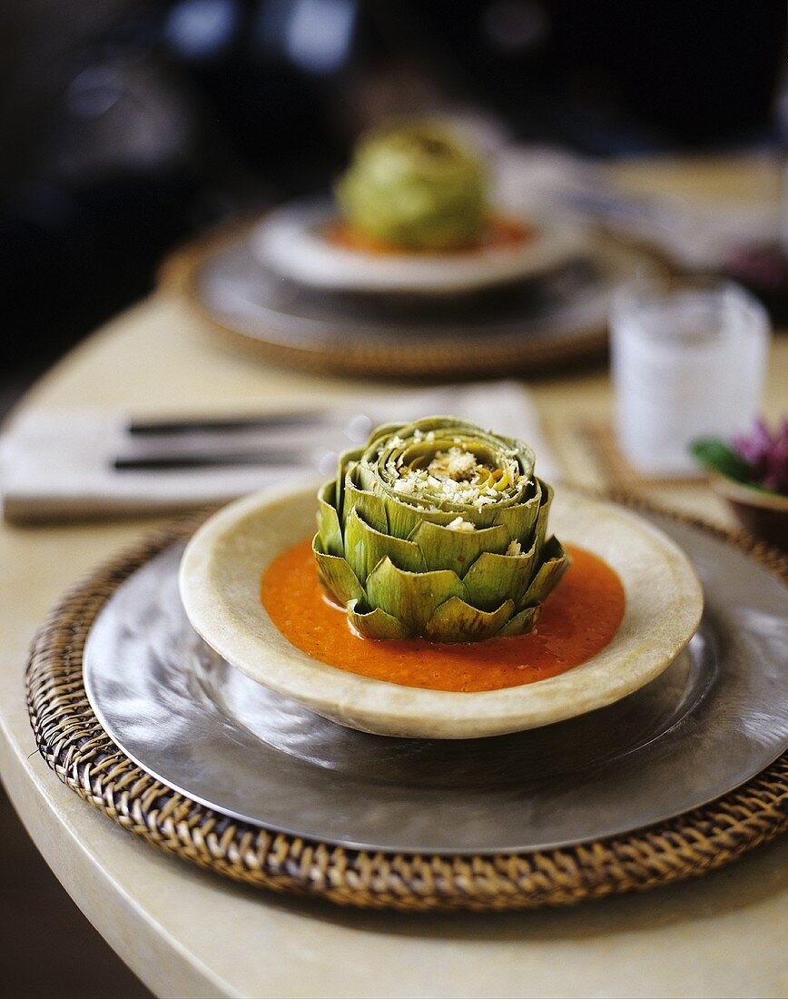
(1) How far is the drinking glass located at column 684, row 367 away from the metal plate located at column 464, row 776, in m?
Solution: Approx. 0.360 meters
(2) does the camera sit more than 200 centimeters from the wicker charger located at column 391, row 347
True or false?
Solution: False
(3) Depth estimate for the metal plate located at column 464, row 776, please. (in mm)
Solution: Approx. 620 millimeters
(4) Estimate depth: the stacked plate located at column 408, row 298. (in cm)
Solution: Approx. 106.7 centimeters
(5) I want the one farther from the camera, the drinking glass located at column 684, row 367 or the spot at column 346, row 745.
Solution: The drinking glass located at column 684, row 367
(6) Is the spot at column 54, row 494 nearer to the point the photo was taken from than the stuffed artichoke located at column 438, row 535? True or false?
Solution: False
